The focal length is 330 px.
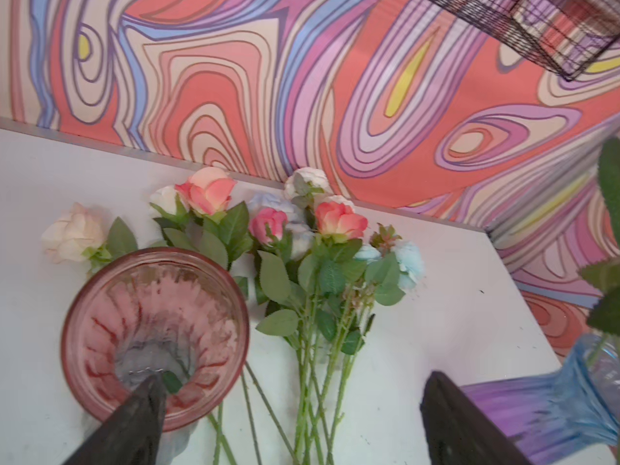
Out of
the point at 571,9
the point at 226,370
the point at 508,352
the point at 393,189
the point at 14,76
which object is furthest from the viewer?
the point at 393,189

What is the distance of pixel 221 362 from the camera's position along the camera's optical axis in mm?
199

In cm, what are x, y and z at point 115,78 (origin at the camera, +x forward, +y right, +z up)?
(45.5, -28.9, 21.4)

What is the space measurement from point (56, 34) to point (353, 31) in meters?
0.41

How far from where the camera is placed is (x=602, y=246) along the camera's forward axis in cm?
69.2

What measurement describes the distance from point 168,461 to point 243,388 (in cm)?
11.0

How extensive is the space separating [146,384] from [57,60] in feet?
1.74

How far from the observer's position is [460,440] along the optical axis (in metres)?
0.08

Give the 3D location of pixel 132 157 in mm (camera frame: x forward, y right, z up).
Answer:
(514, -291, 115)

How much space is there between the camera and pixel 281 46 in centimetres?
46.8

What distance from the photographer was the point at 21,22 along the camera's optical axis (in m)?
0.38

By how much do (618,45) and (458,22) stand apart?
0.29m

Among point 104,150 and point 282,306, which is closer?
point 282,306

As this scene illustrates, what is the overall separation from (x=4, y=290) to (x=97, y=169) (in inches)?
7.86

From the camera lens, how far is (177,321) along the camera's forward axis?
0.24m

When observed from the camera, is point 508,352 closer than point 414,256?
No

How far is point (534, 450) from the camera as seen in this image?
0.38 metres

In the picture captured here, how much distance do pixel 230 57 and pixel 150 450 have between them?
19.17 inches

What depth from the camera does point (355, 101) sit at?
55.6 cm

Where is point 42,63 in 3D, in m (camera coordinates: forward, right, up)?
(0.424, -0.376, 0.221)

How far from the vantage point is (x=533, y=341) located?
0.68m

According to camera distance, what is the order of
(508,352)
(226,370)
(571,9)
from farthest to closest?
(508,352) → (571,9) → (226,370)

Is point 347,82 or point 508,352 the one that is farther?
point 508,352
